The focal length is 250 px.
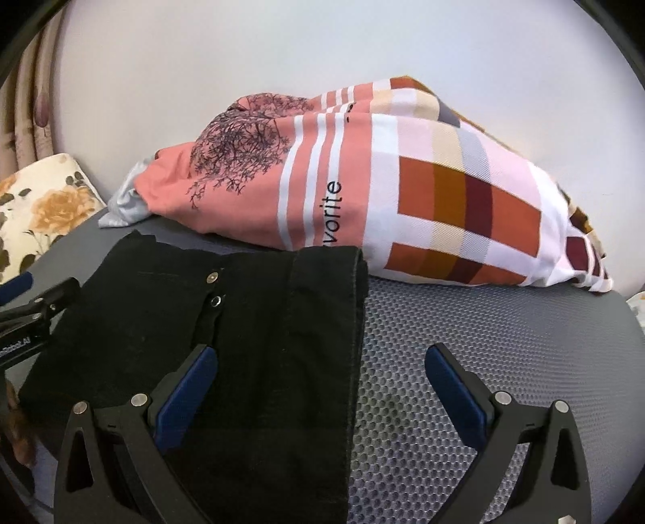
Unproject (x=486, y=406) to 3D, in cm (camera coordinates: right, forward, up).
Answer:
(5.5, 6.0, -4.4)

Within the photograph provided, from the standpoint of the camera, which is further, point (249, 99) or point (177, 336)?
point (249, 99)

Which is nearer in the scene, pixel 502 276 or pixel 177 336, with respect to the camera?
pixel 177 336

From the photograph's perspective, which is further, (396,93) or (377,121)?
(396,93)

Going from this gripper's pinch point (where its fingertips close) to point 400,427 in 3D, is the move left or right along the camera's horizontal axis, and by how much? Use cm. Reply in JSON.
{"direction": "right", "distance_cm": 4.8}

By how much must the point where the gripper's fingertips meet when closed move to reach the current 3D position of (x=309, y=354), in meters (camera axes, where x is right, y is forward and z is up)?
(-0.006, -0.023, 0.000)

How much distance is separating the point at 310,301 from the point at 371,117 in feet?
0.596

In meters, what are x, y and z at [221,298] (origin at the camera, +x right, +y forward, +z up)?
(-0.061, 0.145, -0.016)

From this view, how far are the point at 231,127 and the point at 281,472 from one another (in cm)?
30.1

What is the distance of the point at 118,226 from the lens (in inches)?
12.15

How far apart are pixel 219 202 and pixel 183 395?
0.186 meters

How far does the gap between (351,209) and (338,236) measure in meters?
0.025

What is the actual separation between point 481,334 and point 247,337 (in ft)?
0.622

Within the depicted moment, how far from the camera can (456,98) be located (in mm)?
248

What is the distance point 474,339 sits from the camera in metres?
0.176

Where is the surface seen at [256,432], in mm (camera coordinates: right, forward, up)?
(-27, 88, -69)

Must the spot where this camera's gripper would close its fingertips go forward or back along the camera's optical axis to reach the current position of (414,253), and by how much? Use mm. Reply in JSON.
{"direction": "forward", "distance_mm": 61}

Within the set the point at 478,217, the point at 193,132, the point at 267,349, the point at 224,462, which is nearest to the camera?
the point at 224,462

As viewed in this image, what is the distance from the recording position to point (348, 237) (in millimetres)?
197

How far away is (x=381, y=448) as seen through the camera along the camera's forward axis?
11.5 centimetres

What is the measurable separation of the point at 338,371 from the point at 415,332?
0.110 meters

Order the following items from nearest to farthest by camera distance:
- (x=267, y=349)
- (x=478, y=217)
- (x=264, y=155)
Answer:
(x=267, y=349), (x=478, y=217), (x=264, y=155)

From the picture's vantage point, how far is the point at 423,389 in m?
0.146

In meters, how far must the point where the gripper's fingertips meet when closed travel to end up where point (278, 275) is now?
0.046

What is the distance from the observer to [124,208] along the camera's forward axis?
0.967 feet

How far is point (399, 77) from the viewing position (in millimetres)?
239

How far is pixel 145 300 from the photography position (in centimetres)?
15.6
